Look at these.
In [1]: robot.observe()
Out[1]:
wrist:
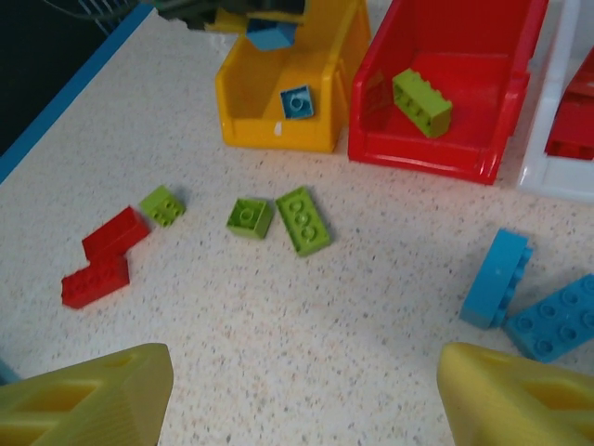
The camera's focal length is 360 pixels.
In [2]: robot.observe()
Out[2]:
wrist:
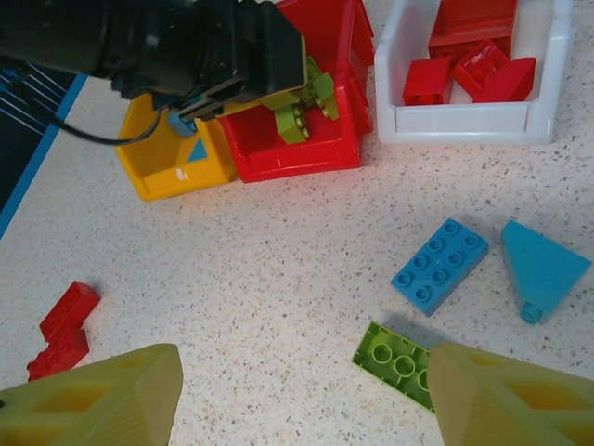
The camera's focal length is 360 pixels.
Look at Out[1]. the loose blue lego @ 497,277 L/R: Right
